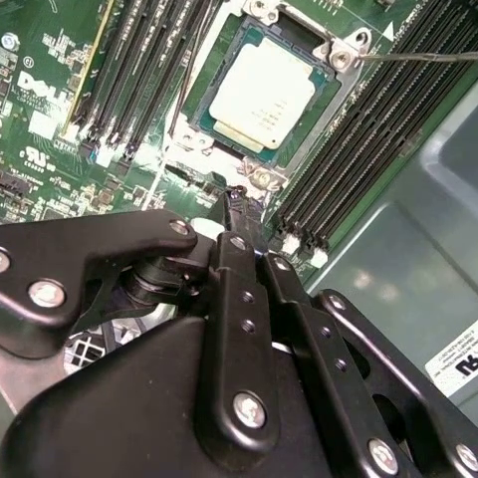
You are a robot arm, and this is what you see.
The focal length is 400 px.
Give me the width of the cpu, please. Measure in cm. Leave out the unit.
Answer:
4.2
Compute the depth of the cpu in camera coordinates. Measure in cm. Leave out the unit.
Answer:
19.4
